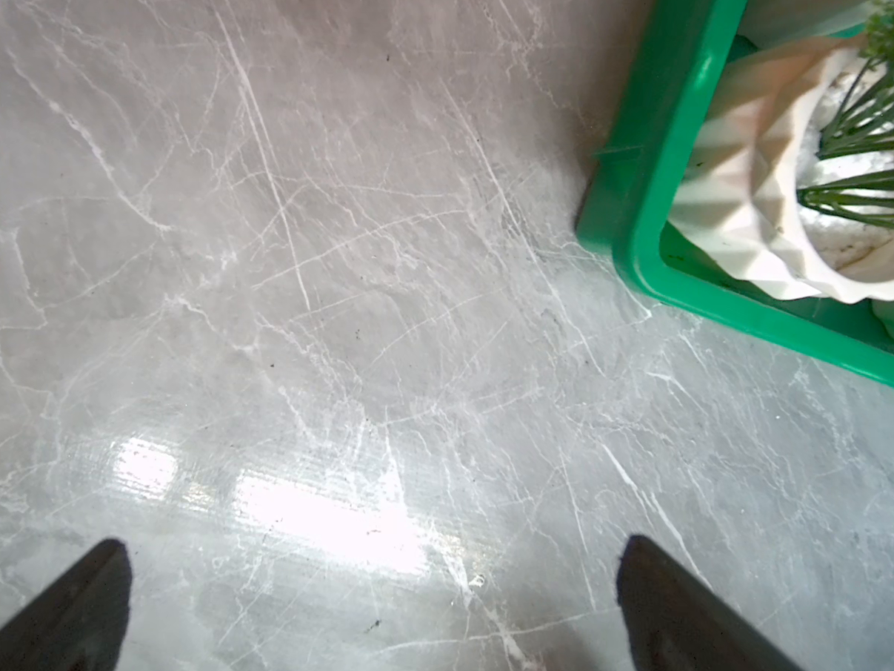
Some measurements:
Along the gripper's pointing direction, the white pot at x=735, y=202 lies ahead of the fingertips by 105 millimeters.
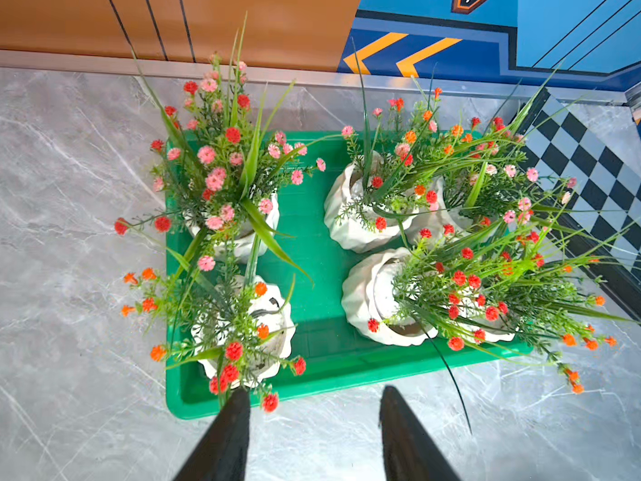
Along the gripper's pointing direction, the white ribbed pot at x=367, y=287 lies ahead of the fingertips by 170 millimeters.
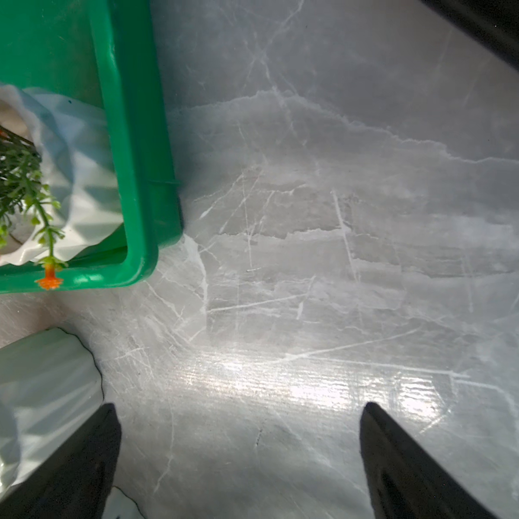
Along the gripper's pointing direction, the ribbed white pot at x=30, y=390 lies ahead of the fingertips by 78 millimeters.
